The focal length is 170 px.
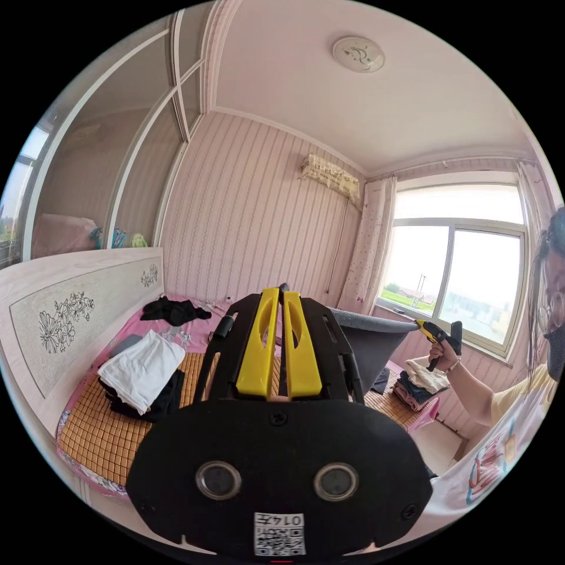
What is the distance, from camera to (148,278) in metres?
1.486

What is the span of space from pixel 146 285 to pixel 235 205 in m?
1.549

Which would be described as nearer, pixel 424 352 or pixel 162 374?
pixel 162 374

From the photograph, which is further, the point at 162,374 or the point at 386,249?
the point at 386,249

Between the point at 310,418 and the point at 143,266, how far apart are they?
2010 mm

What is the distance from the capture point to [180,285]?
2112 millimetres

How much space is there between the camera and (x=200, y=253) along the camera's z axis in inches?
83.69

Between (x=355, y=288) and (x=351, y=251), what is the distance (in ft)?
2.445

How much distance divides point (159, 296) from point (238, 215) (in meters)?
1.539

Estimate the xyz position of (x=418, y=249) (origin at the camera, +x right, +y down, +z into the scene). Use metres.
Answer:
(2.169, -0.607, 2.106)

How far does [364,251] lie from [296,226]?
1.272m

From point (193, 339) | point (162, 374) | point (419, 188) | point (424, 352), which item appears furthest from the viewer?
point (419, 188)

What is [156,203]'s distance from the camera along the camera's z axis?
1676 millimetres

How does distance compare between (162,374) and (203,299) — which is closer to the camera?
(162,374)

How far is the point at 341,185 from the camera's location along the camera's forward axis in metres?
2.419

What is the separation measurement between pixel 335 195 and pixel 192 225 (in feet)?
7.791

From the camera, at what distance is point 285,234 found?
8.137 ft

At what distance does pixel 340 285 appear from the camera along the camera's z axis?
3133 mm

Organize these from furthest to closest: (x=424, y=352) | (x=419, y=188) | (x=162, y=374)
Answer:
(x=419, y=188)
(x=424, y=352)
(x=162, y=374)

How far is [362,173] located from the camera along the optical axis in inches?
103.00

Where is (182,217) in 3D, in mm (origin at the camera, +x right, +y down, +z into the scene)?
(-1378, -953, 1892)

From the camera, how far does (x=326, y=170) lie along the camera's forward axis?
2190 millimetres

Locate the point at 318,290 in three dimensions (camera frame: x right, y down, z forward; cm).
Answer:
(62.5, 5.2, 299.6)
